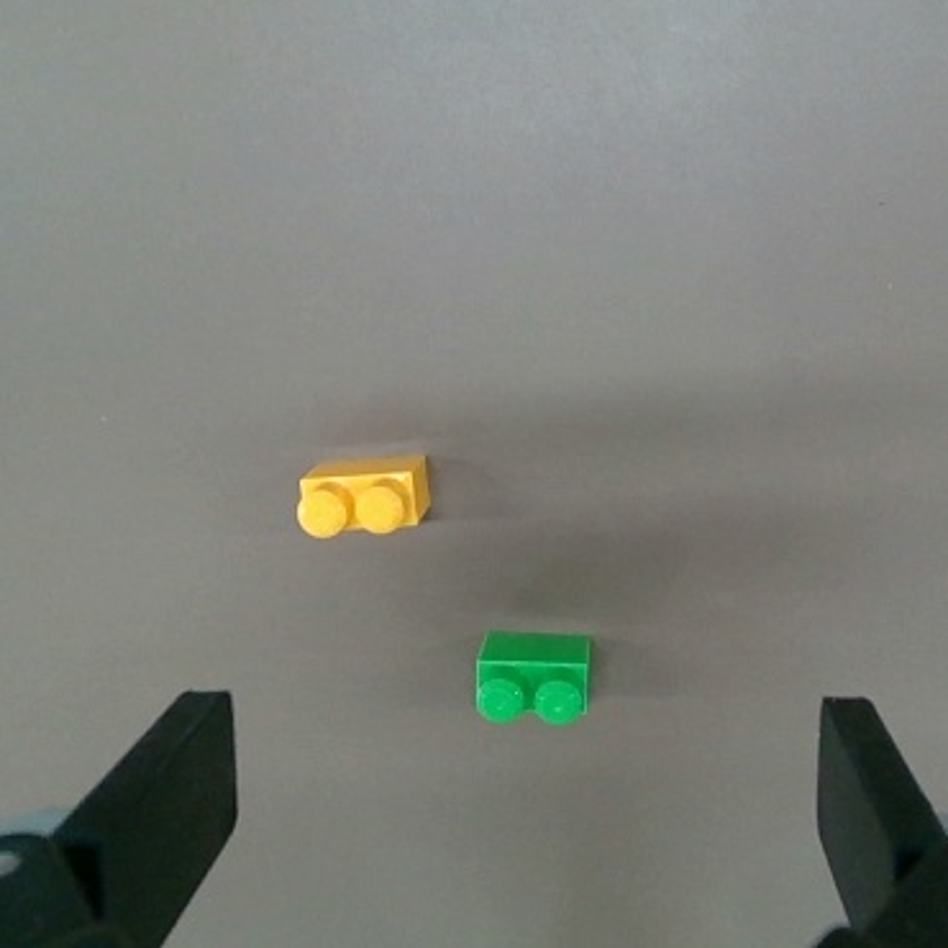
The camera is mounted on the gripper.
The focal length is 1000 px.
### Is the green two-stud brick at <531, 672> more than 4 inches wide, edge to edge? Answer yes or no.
no

